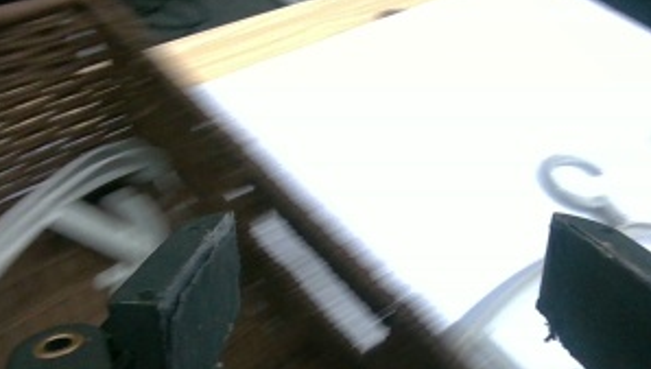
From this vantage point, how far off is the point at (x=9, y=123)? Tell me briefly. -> Its depth is about 27.1 centimeters.
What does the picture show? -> A blurry view past two dark gripper jaws shows pale plastic hangers, one on a bright white surface and one over a dark brown slatted or woven area.
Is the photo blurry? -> Yes, much of it is blurred.
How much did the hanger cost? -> Can't tell from the photo.
